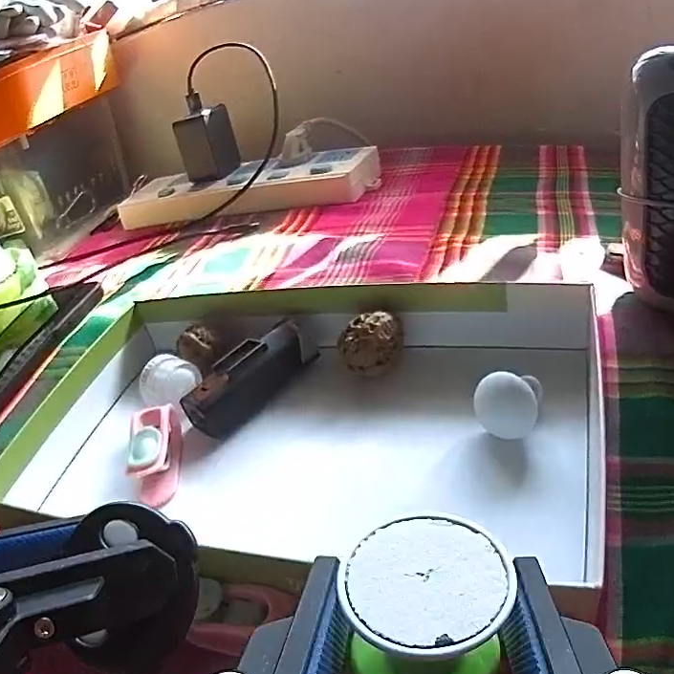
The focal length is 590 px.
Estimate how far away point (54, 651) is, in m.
0.180
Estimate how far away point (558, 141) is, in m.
0.518
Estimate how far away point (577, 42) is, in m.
0.448
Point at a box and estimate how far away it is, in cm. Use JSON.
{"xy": [346, 451], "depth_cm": 23.4}
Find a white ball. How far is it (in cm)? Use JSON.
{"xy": [506, 400], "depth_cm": 21.3}
